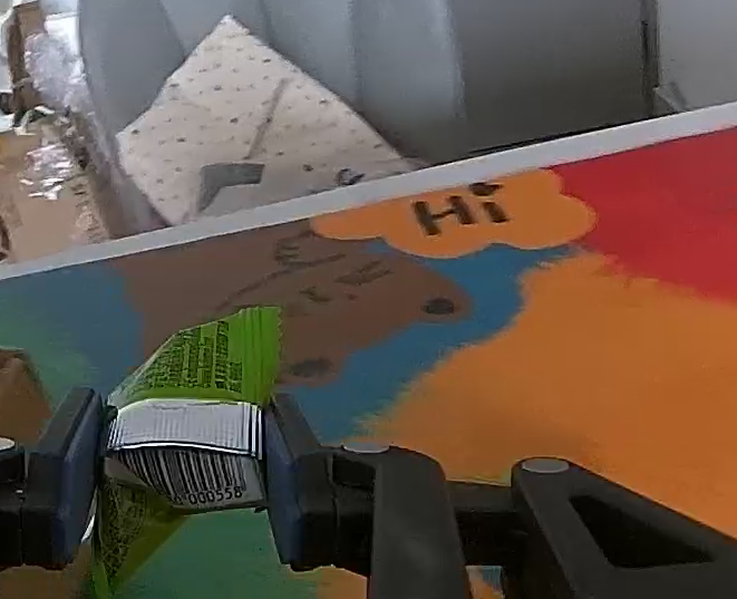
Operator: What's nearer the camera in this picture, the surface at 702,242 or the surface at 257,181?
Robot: the surface at 702,242
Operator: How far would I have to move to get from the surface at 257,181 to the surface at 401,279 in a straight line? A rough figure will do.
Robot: 549 millimeters
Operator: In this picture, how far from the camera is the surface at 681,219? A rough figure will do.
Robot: 449 millimeters
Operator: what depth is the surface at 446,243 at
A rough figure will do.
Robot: 469 millimeters
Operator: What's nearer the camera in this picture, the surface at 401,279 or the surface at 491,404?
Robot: the surface at 491,404
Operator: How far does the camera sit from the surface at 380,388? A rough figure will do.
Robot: 380 millimeters
